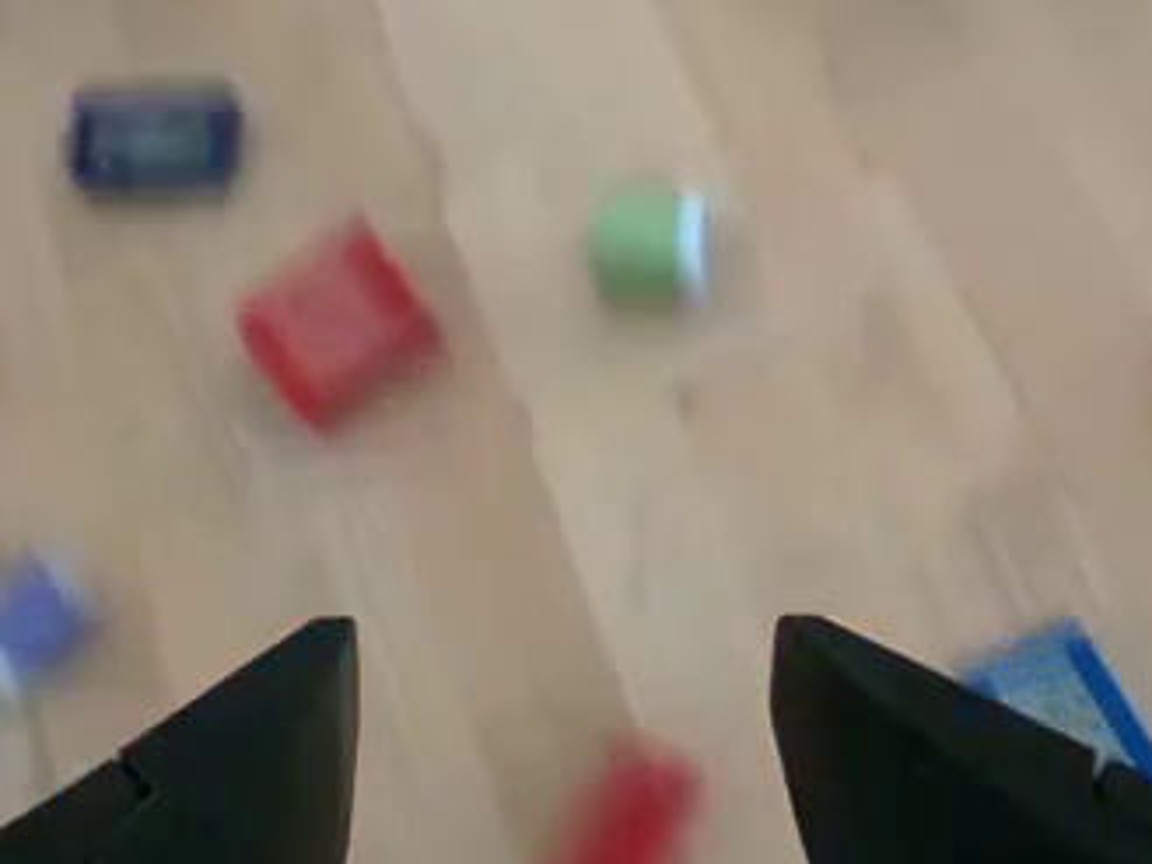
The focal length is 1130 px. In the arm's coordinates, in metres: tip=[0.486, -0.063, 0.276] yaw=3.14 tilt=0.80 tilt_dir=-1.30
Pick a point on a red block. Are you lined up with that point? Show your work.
Red block: pixel (614, 851)
Going straight down, the gripper lands at: (720, 849)
Gap right in the image ~ -0.025 m
Gap up in the image ~ -0.003 m
Image right, in the arm's axes = (cos(yaw), sin(yaw)) = (cos(3.14), sin(3.14)) = (-1.000, 0.002)
Image up, in the arm's axes = (-sin(yaw), cos(yaw)) = (-0.002, -1.000)
Move = gap right * image right + gap up * image up = -0.025 * (-1.000, 0.002) + (-0.003) * (-0.002, -1.000) = (0.025, 0.003) m
Target = tip + move = (0.486, -0.063) + (0.025, 0.003) = (0.511, -0.060) m
Distance to move = sqrt(0.025**2 + 0.003**2) = 0.025 m
Lined up (within 0.02 m)? 0.025 >= 0.02, so no
